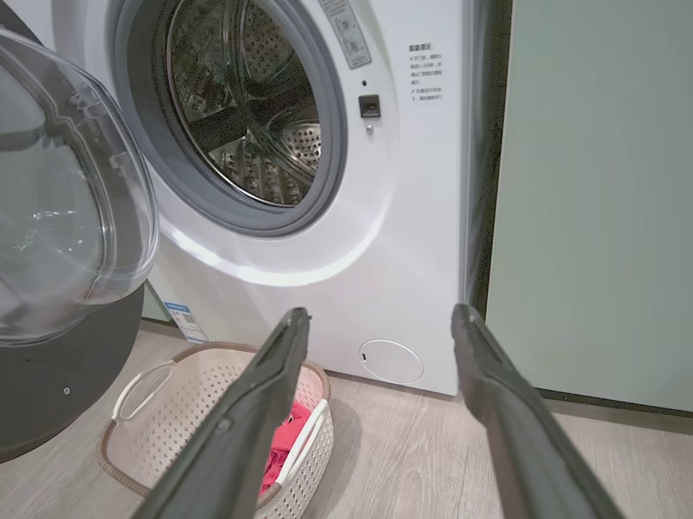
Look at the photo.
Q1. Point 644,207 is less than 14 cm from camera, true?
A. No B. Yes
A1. A

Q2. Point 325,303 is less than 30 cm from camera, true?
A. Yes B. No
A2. B

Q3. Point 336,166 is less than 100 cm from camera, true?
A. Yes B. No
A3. A

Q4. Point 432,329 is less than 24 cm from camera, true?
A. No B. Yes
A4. A

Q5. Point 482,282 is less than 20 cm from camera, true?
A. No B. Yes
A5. A

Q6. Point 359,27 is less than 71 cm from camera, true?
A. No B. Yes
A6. B

